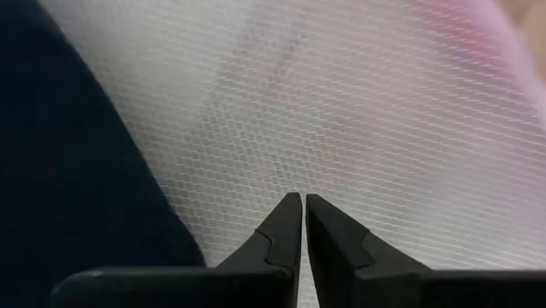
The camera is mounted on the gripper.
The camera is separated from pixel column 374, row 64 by 153 mm.
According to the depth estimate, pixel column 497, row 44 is 159 mm from the camera.
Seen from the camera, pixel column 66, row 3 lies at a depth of 134 mm.
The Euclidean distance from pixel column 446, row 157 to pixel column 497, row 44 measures 66 mm.
